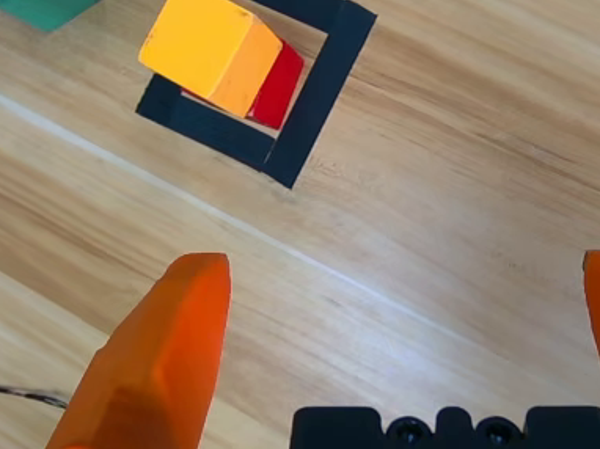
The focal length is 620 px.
Looking at this photo, what's the depth of the yellow cube? [mm] Roughly is fine. Leave out the unit. 252
How wide is the yellow cube, for grasping purposes? [mm] Roughly is fine. Leave out the unit. 51
